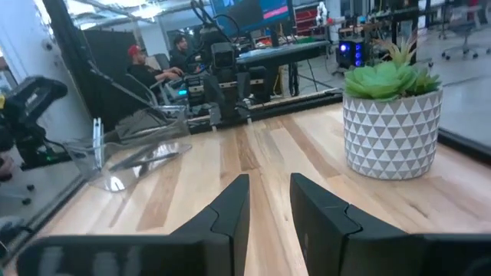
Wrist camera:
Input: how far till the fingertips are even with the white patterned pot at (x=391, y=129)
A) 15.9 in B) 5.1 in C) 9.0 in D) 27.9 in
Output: C) 9.0 in
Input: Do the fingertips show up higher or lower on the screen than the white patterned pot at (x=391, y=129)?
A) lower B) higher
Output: A) lower
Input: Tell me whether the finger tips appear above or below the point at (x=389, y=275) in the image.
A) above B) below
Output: A) above
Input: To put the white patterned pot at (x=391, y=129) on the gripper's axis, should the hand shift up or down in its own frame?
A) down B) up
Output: A) down
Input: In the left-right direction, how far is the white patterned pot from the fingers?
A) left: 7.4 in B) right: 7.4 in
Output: B) right: 7.4 in
